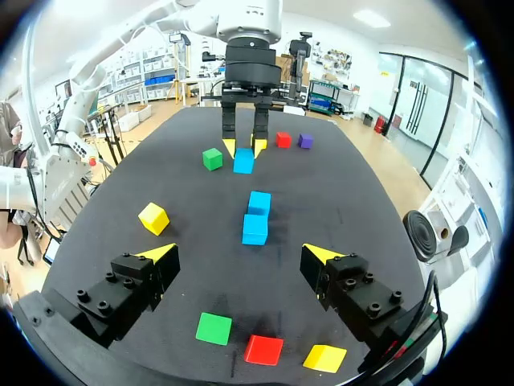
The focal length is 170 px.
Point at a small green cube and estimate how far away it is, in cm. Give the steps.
Location: (213, 157)
Opposite edges: (203, 162), (222, 155)
Span in the image = sqrt((222 - 203)^2 + (162 - 155)^2) = 20 px
Actual span: about 4.1 cm
Depth = focal length * actual span / span in the image = 170 * 4.1 / 20 = 34.8 cm
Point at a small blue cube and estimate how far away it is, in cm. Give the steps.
Location: (254, 224)
Opposite edges: (254, 244), (256, 214)
Span in the image = sqrt((256 - 254)^2 + (244 - 214)^2) = 30 px
Actual span: about 4.0 cm
Depth = focal length * actual span / span in the image = 170 * 4.0 / 30 = 22.7 cm
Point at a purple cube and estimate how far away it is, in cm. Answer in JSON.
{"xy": [306, 141], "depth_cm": 42.0}
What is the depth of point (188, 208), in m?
0.260
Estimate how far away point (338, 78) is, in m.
3.332
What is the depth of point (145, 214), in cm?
20.5
